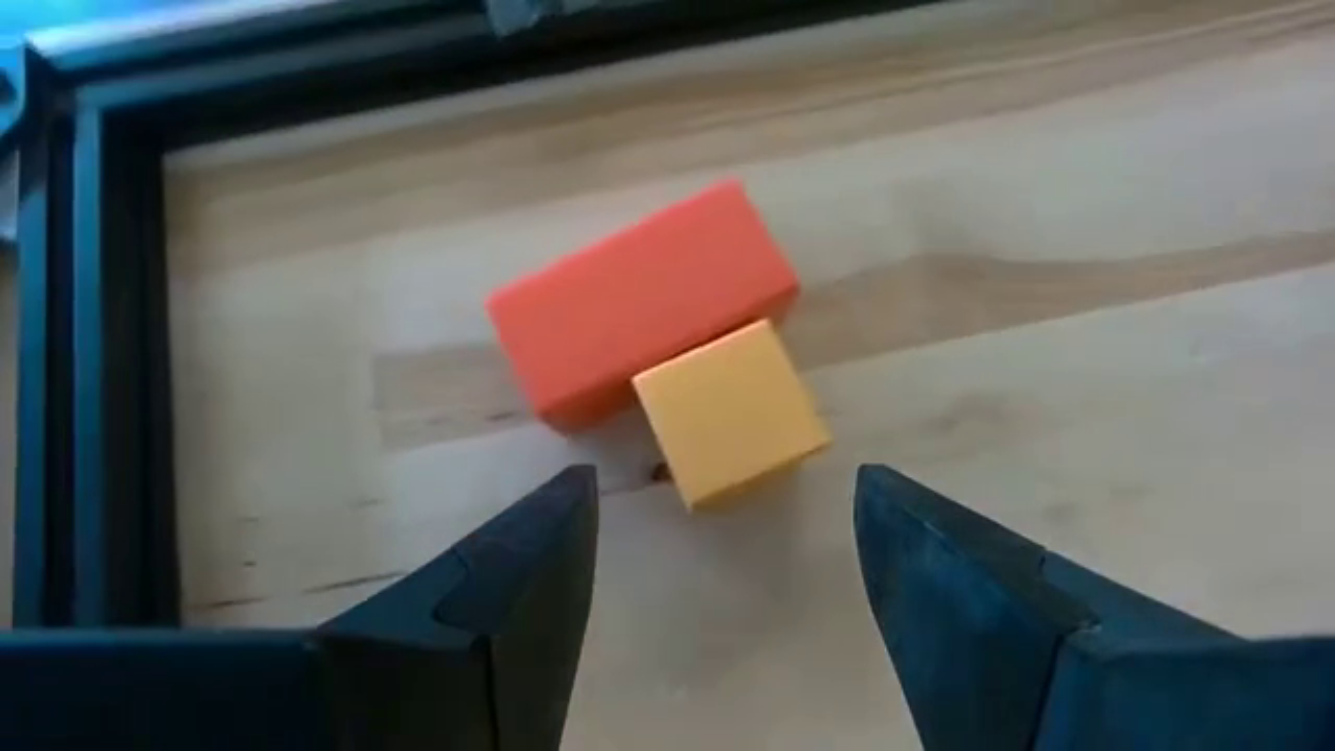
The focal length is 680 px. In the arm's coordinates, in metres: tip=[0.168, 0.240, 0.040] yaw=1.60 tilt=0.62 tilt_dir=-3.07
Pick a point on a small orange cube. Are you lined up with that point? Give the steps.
Small orange cube: at (729, 414)
Going straight down, the gripper lands at: (724, 520)
Offset right in the picture: about 0.001 m
Offset up in the picture: about 0.019 m
Picture right, in the arm's axes = (cos(yaw), sin(yaw)) = (cos(1.60), sin(1.60)) = (-0.029, 1.000)
Picture up, in the arm's axes = (-sin(yaw), cos(yaw)) = (-1.000, -0.029)
Move = offset right * picture right + offset up * picture up = 0.001 * (-0.029, 1.000) + 0.019 * (-1.000, -0.029) = (-0.019, 0.000) m
Target = tip + move = (0.168, 0.240) + (-0.019, 0.000) = (0.149, 0.240) m
Length of the move = sqrt((-0.019)^2 + 0.000^2) = 0.019 m
Lined up (within 0.02 m)? 0.019 < 0.02, so yes
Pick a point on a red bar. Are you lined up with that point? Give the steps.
Red bar: at (641, 299)
Going straight down, the gripper lands at: (724, 520)
Offset right in the picture: about -0.018 m
Offset up in the picture: about 0.044 m
Picture right, in the arm's axes = (cos(yaw), sin(yaw)) = (cos(1.60), sin(1.60)) = (-0.029, 1.000)
Picture up, in the arm's axes = (-sin(yaw), cos(yaw)) = (-1.000, -0.029)
Move = offset right * picture right + offset up * picture up = -0.018 * (-0.029, 1.000) + 0.044 * (-1.000, -0.029) = (-0.043, -0.019) m
Target = tip + move = (0.168, 0.240) + (-0.043, -0.019) = (0.125, 0.221) m
Length of the move = sqrt((-0.043)^2 + (-0.019)^2) = 0.047 m
Lined up (within 0.02 m)? 0.047 >= 0.02, so no
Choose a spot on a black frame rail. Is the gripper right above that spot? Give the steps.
Black frame rail: at (86, 357)
Going straight down, the gripper lands at: (724, 520)
Offset right in the picture: about -0.147 m
Offset up in the picture: about 0.037 m
Picture right, in the arm's axes = (cos(yaw), sin(yaw)) = (cos(1.60), sin(1.60)) = (-0.029, 1.000)
Picture up, in the arm's axes = (-sin(yaw), cos(yaw)) = (-1.000, -0.029)
Move = offset right * picture right + offset up * picture up = -0.147 * (-0.029, 1.000) + 0.037 * (-1.000, -0.029) = (-0.033, -0.148) m
Target = tip + move = (0.168, 0.240) + (-0.033, -0.148) = (0.135, 0.092) m
Length of the move = sqrt((-0.033)^2 + (-0.148)^2) = 0.152 m
Lined up (within 0.02 m)? 0.152 >= 0.02, so no
